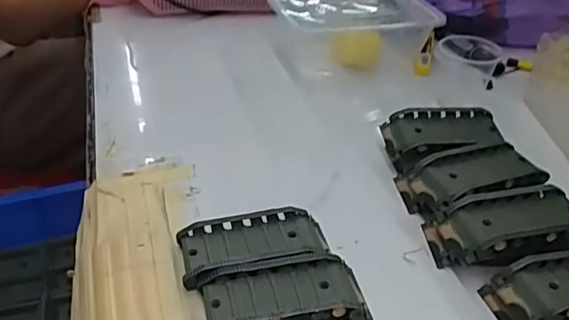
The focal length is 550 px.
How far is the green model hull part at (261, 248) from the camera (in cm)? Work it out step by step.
Edge pixels: (183, 259), (318, 226)
Real span ≈ 9.1 cm
Apparent span = √((318 - 183)² + (259 - 226)²) = 139 px
Distance = focal length · real span / apparent span = 550 · 9.1 / 139 = 36.0 cm
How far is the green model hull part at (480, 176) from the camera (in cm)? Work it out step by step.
Edge pixels: (402, 198), (527, 160)
Real span ≈ 9.8 cm
Apparent span = √((527 - 402)² + (198 - 160)²) = 131 px
Distance = focal length · real span / apparent span = 550 · 9.8 / 131 = 41.1 cm
